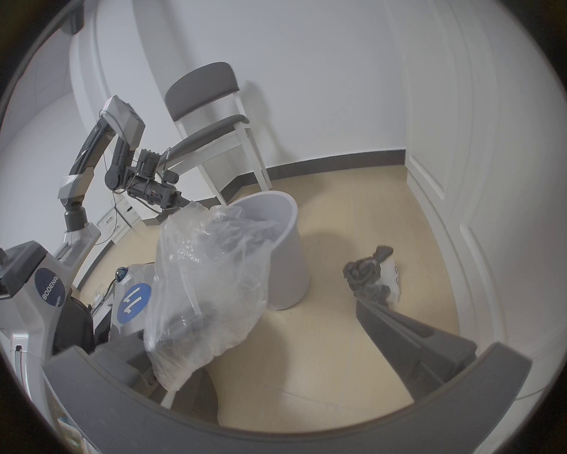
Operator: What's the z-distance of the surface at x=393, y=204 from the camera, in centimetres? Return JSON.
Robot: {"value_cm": 51.6}
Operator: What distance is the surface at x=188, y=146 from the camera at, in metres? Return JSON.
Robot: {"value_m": 0.401}
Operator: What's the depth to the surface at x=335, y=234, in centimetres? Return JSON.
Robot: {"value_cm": 51.3}
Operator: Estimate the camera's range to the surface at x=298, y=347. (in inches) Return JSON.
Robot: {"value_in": 11.5}
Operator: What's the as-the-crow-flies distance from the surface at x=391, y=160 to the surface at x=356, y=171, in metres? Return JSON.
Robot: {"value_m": 0.218}
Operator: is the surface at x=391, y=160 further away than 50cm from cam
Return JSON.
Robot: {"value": true}
